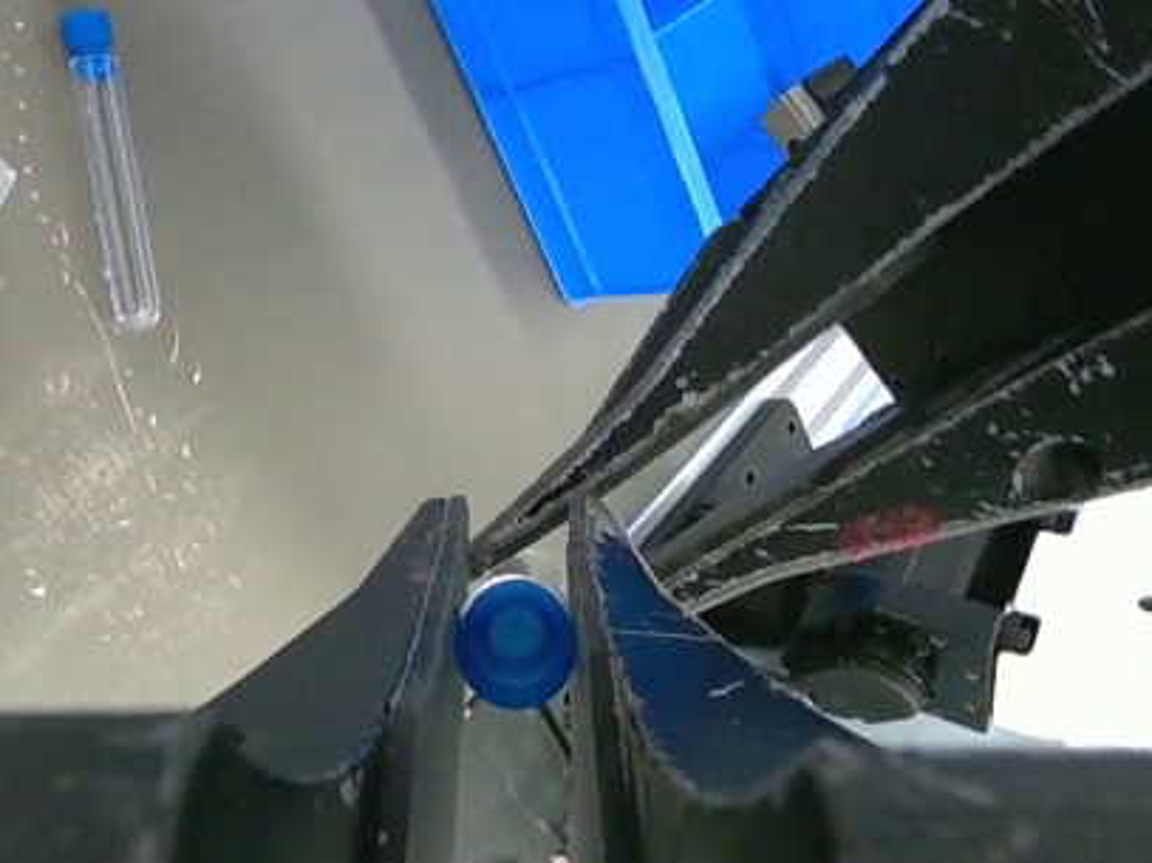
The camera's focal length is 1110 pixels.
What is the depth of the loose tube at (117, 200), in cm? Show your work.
True span ≈ 8.9 cm
Endpoints: (84, 9), (141, 330)
Span in pixels = √((141 - 84)² + (330 - 9)²) = 326 px
Distance = focal length × true span / span in pixels = 1110 × 8.9 / 326 = 30.3 cm
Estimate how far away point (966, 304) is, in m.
0.158
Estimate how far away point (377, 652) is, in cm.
9.2
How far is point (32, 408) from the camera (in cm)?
30.0
